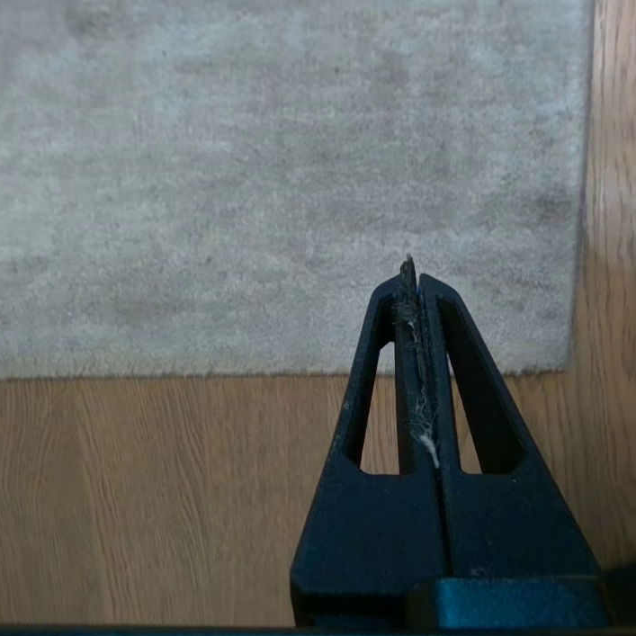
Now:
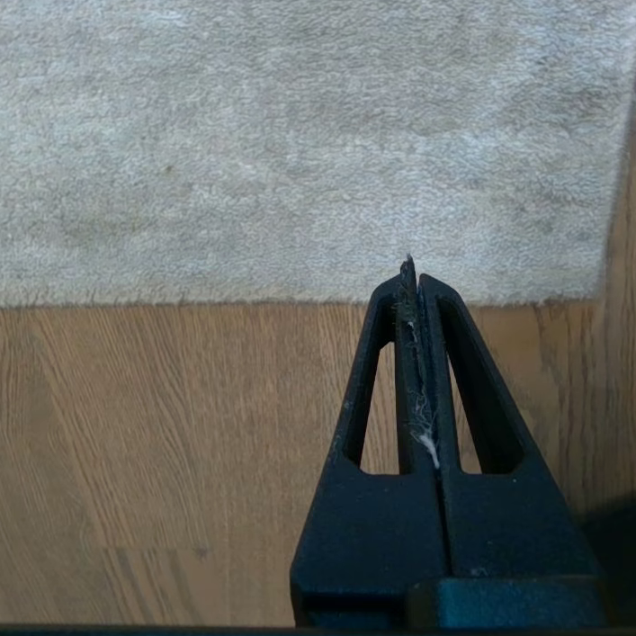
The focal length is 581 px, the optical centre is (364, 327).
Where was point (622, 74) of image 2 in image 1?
[570, 187]
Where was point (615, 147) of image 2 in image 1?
[570, 243]
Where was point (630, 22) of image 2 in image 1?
[571, 149]
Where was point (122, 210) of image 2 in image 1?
[167, 292]
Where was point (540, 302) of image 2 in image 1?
[518, 371]
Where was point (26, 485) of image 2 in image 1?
[45, 555]
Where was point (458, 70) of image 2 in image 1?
[441, 185]
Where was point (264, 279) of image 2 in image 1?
[281, 352]
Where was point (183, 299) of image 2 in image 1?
[211, 371]
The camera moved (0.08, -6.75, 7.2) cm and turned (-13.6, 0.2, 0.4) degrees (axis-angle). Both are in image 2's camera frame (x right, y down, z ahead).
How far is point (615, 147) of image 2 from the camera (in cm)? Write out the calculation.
Match in image 1: (570, 243)
Lens distortion: small
With the camera's turn undone = (570, 243) rotated by (13.6, -0.2, -0.4) degrees = (580, 93)
Parallax in y = 93 - 147 = -54 px
Pixels from centre = 93 - 327 = -234 px
Depth = (focal length × move down - pixels from centre × move ahead) / parallax = (581 × (-6.75) - (-234) × 7.2) / (-54) = (-3921.75 - (-1684.8)) / (-54) = -2236.95 / (-54) = 41.4 cm
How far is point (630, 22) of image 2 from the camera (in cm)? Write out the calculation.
Match in image 1: (571, 149)
Lens distortion: small
With the camera's turn undone = (571, 149) rotated by (13.6, -0.2, -0.4) degrees = (590, -18)
Parallax in x = 590 - 630 = -40 px
Pixels from centre = 590 - 364 = 226 px
Depth = (focal length × move right - pixels from centre × move ahead) / parallax = (581 × 0.08 - 226 × 7.2) / (-40) = (46.48 - 1627.2) / (-40) = -1580.72 / (-40) = 39.5 cm
